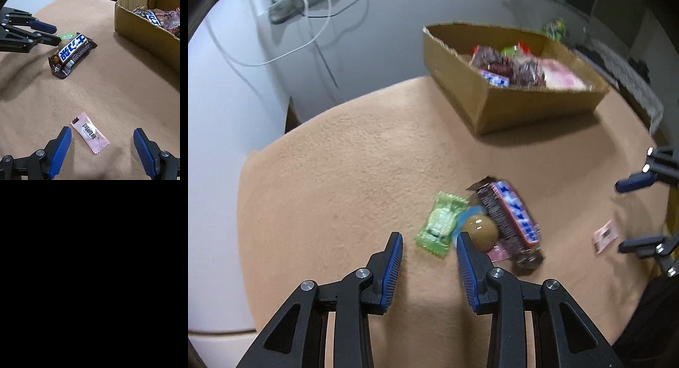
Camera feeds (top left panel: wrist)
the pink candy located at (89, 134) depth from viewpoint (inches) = 5.3
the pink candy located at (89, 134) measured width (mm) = 20
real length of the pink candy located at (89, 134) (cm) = 5.0
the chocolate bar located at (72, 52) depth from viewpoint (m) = 0.162
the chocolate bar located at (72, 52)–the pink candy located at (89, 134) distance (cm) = 11.5
